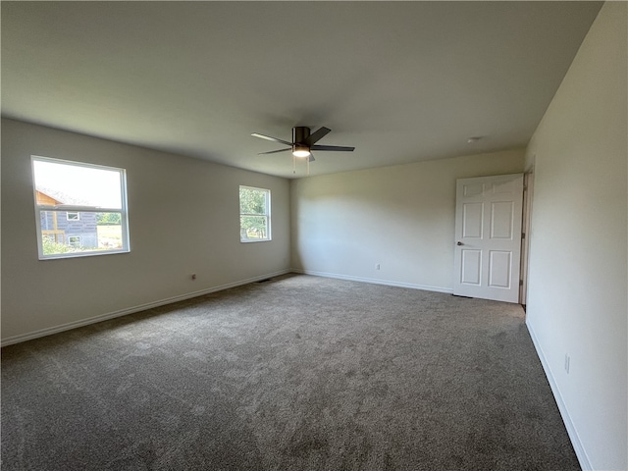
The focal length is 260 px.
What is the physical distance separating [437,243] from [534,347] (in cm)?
236

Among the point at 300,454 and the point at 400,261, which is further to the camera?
the point at 400,261

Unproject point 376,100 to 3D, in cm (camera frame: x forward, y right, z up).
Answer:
(243, 57, 124)

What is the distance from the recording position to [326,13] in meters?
1.41

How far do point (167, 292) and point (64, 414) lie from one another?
254 cm

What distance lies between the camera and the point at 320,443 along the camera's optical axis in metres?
1.56

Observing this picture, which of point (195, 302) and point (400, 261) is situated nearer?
point (195, 302)

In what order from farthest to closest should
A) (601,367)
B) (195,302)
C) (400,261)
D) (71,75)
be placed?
1. (400,261)
2. (195,302)
3. (71,75)
4. (601,367)

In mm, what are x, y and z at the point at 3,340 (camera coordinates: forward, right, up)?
(2779, -3270, -1111)

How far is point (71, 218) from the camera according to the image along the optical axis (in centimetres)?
326

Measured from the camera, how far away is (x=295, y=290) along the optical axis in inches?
195

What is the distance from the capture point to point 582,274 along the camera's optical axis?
5.17ft

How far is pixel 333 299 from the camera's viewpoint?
4.41 meters

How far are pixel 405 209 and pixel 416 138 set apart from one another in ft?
5.86

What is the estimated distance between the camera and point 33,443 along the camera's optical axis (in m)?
1.57

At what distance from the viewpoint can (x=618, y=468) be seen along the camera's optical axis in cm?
109

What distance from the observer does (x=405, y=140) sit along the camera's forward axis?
3.64 meters

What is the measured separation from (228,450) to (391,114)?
3.07 metres

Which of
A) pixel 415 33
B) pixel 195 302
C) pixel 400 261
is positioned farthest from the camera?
pixel 400 261

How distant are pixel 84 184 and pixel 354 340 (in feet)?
12.7

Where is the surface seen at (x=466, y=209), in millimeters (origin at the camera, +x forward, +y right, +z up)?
(4418, 2554, 435)

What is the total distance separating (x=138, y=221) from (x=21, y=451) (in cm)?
289

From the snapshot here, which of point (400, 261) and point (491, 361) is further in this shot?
point (400, 261)
